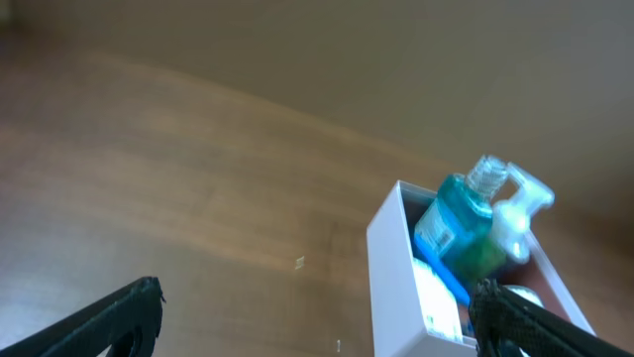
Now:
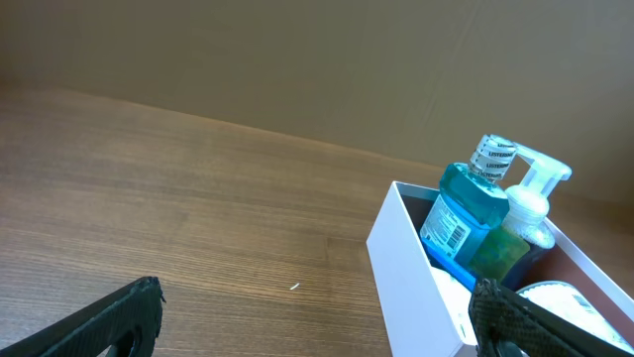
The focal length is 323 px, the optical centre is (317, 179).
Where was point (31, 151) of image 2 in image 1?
[83, 114]
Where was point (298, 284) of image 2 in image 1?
[303, 257]
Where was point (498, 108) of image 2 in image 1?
[515, 113]
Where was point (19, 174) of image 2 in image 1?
[76, 135]
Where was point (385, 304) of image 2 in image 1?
[374, 286]
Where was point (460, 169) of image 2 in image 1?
[457, 182]
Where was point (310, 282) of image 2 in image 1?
[313, 257]
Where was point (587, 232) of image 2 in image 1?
[577, 241]
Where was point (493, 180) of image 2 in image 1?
[483, 196]
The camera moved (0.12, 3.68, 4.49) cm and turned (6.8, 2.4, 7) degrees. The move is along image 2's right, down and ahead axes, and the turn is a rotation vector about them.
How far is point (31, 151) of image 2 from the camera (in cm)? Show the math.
Match in image 1: (83, 114)
Lens distortion: small
Corrected for the turn = (83, 114) rotated by (-6.8, -2.4, -7) degrees = (61, 182)
Parallax in y = 182 − 151 = 31 px
Pixels from centre = 182 − 179 = 3 px
Depth = (focal length × move down − pixels from centre × move ahead) ÷ parallax = (323 × 3.68 − 3 × 4.49) ÷ 31 = (1188.64 − 13.47) ÷ 31 = 1175.17 ÷ 31 = 37.9 cm
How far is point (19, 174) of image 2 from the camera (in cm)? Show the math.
Match in image 1: (76, 135)
Lens distortion: small
Corrected for the turn = (76, 135) rotated by (-6.8, -2.4, -7) degrees = (54, 204)
Parallax in x = 54 − 19 = 35 px
Pixels from centre = 54 − 317 = -263 px
Depth = (focal length × move right − pixels from centre × move ahead) ÷ parallax = (323 × 0.12 − (-263) × 4.49) ÷ 35 = (38.76 − (-1180.87)) ÷ 35 = 1219.63 ÷ 35 = 34.8 cm
